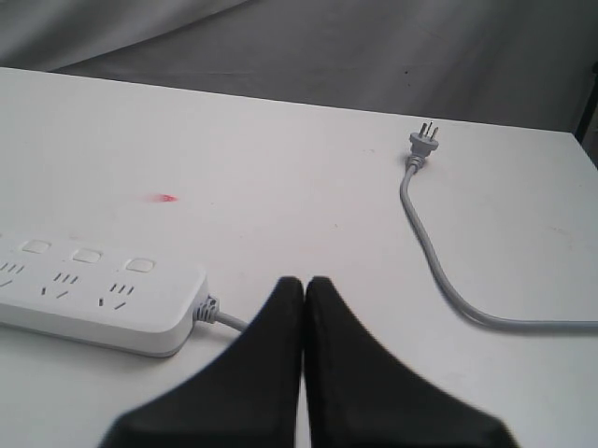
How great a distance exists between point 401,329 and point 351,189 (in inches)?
7.65

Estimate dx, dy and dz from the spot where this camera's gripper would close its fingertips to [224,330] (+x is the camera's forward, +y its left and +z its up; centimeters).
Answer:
(21.2, 5.5, -5.7)

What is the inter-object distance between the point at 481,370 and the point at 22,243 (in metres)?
0.35

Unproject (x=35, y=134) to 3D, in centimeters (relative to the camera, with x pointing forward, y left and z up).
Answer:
(55.8, 31.5, 8.4)

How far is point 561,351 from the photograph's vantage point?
33.8 centimetres

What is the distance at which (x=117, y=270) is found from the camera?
0.33 metres

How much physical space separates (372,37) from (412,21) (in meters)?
0.10

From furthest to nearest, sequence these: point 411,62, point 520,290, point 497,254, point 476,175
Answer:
point 411,62 → point 476,175 → point 497,254 → point 520,290

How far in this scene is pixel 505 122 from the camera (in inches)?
46.97

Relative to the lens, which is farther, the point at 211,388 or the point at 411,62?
the point at 411,62

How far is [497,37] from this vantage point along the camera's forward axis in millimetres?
1089

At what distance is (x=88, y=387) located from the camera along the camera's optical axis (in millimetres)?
290

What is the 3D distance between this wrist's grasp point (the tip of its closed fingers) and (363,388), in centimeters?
5.5

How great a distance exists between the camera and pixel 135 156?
0.53m

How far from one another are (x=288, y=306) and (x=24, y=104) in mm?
666

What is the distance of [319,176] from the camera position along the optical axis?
0.52 meters

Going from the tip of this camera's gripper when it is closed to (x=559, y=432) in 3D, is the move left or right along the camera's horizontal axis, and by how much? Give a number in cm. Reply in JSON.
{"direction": "right", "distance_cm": 15.9}

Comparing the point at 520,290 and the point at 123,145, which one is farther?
the point at 123,145

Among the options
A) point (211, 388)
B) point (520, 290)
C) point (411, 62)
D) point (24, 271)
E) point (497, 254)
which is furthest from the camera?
point (411, 62)

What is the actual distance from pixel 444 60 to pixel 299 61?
35.8cm

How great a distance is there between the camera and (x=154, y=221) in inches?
16.98

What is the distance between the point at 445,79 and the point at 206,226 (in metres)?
0.92

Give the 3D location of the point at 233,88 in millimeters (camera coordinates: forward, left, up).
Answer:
(1239, 175, 314)

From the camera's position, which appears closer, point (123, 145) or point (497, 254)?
point (497, 254)

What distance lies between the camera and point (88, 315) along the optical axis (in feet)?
0.97

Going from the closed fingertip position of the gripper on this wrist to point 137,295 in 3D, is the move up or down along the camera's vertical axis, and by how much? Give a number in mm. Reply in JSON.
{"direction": "down", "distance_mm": 28}

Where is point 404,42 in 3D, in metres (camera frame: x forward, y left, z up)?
(1.131, -0.258, 0.397)
